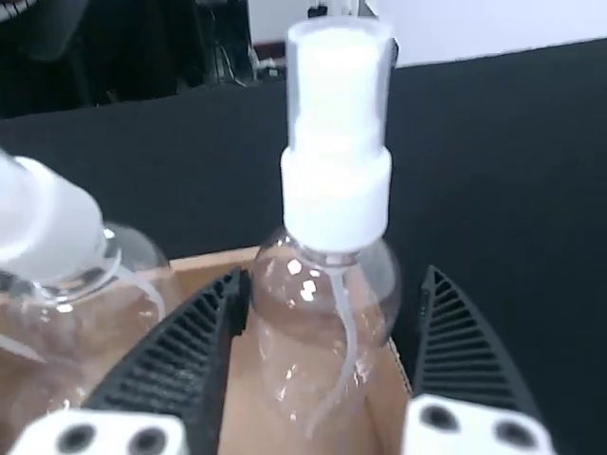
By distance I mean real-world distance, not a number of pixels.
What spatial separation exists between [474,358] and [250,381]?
11.8 cm

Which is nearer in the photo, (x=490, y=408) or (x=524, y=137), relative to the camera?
(x=490, y=408)

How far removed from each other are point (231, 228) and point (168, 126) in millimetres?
111

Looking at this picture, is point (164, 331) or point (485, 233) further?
point (485, 233)

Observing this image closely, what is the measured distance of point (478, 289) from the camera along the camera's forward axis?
0.218 metres

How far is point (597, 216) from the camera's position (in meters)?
0.245

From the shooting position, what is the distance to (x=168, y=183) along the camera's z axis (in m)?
0.275

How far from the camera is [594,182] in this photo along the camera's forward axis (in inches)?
10.31

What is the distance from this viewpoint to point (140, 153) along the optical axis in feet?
0.966

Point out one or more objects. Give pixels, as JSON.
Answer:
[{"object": "capped bottle", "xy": [332, 238]}]

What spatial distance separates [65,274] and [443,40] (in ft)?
2.881

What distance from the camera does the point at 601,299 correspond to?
212mm

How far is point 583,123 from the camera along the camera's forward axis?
297 mm

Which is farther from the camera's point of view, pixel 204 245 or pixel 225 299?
pixel 204 245

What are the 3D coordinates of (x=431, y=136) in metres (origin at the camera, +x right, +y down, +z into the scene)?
(0.091, -0.058, 0.295)

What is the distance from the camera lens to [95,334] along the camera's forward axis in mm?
121

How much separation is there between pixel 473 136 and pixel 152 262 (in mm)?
242

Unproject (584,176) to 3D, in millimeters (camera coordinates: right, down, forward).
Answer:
(176, -28, 265)
